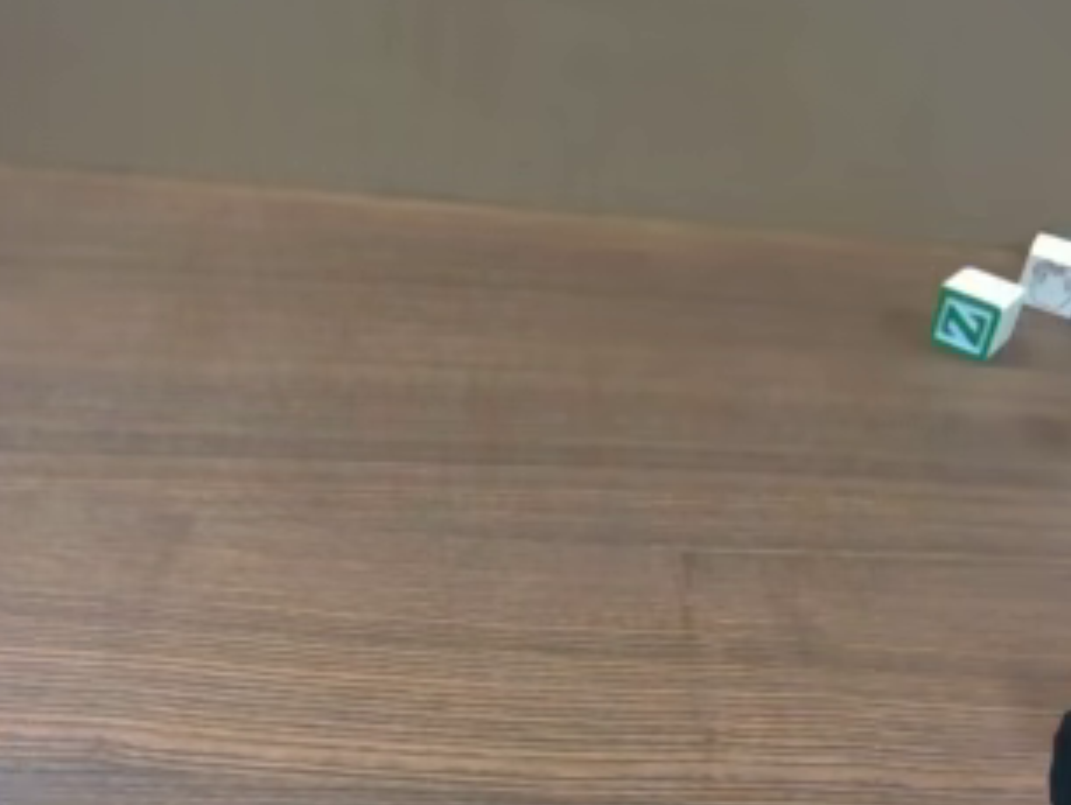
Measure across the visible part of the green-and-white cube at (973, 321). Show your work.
Physical size ≈ 3.8 cm
Edges: (962, 354), (989, 275)
Size in the image = √((989 − 962)² + (354 − 275)²) = 83 px
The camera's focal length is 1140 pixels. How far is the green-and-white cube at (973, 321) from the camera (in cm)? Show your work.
Distance = focal length × physical size / size in the image = 1140 × 3.8 / 83 = 52.2 cm
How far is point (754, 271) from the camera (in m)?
0.578
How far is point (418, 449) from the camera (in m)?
0.416
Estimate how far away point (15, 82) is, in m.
0.575
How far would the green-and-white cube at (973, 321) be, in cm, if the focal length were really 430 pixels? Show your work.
Distance = focal length × physical size / size in the image = 430 × 3.8 / 83 = 19.7 cm
